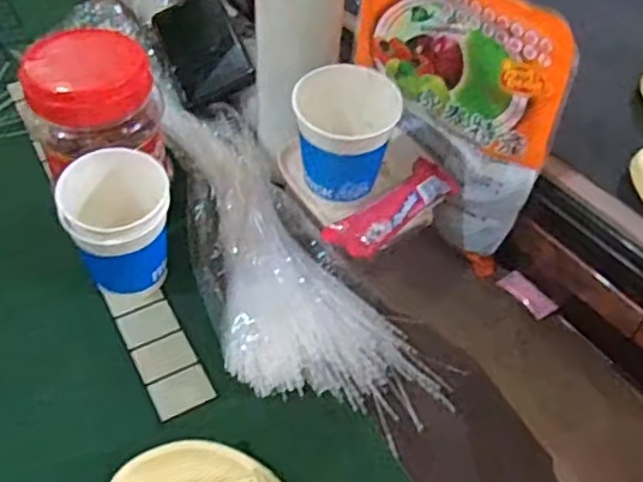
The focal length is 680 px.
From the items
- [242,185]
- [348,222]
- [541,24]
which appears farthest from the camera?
[242,185]

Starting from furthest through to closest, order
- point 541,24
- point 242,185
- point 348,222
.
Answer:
point 242,185 → point 348,222 → point 541,24

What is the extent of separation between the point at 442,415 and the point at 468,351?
65 millimetres

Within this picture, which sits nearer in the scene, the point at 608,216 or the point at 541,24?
the point at 541,24

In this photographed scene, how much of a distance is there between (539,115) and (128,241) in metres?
0.276

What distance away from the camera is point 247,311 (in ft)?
1.520

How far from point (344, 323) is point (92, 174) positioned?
19.6 cm

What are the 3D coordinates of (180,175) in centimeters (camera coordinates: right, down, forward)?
(-11.8, -5.5, 56.5)

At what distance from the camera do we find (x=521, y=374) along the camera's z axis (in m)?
0.489

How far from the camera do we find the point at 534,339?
0.511m

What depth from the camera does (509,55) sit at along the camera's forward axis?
419 millimetres

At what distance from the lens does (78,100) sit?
0.451 meters

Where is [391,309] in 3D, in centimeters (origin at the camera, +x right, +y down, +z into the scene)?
(5.4, 5.3, 51.5)

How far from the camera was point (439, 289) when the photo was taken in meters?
0.536

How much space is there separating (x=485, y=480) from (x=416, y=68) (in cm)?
28.3

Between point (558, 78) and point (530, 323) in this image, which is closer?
point (558, 78)

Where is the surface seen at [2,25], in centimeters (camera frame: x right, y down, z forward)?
(-34.2, -23.1, 72.5)

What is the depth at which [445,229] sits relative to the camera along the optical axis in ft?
1.796

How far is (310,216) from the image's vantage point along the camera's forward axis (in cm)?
49.6

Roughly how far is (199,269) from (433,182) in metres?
0.189

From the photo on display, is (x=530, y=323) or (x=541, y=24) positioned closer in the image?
(x=541, y=24)

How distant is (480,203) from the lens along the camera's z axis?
0.517m

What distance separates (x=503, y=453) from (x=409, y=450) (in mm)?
65
